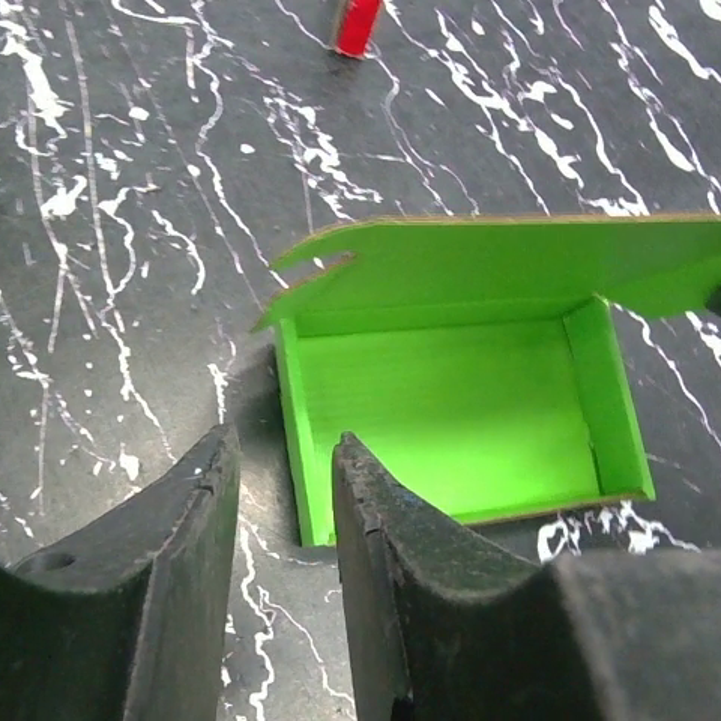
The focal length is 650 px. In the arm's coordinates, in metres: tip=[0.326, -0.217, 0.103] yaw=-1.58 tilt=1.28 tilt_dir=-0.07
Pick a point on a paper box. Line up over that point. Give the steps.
Paper box: pixel (448, 349)
Going straight down, the gripper lands at: (234, 511)
Gap right in the picture ~ 0.082 m
Gap up in the picture ~ 0.066 m
Picture right, in the arm's axes = (cos(yaw), sin(yaw)) = (cos(-1.58), sin(-1.58)) = (-0.009, -1.000)
Picture up, in the arm's axes = (-sin(yaw), cos(yaw)) = (1.000, -0.009)
Move = gap right * picture right + gap up * picture up = 0.082 * (-0.009, -1.000) + 0.066 * (1.000, -0.009) = (0.065, -0.083) m
New position = tip + move = (0.326, -0.217) + (0.065, -0.083) = (0.391, -0.300) m
Length of the move = sqrt(0.065**2 + (-0.083)**2) = 0.105 m
Lined up before the move (within 0.02 m)? 0.105 >= 0.02, so no
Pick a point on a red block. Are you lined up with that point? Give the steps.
Red block: pixel (355, 36)
Going straight down, the gripper lands at: (234, 511)
Gap right in the picture ~ 0.047 m
Gap up in the picture ~ 0.219 m
Picture right, in the arm's axes = (cos(yaw), sin(yaw)) = (cos(-1.58), sin(-1.58)) = (-0.009, -1.000)
Picture up, in the arm's axes = (-sin(yaw), cos(yaw)) = (1.000, -0.009)
Move = gap right * picture right + gap up * picture up = 0.047 * (-0.009, -1.000) + 0.219 * (1.000, -0.009) = (0.219, -0.049) m
New position = tip + move = (0.326, -0.217) + (0.219, -0.049) = (0.545, -0.266) m
Length of the move = sqrt(0.219**2 + (-0.049)**2) = 0.224 m
Lined up (within 0.02 m)? 0.224 >= 0.02, so no
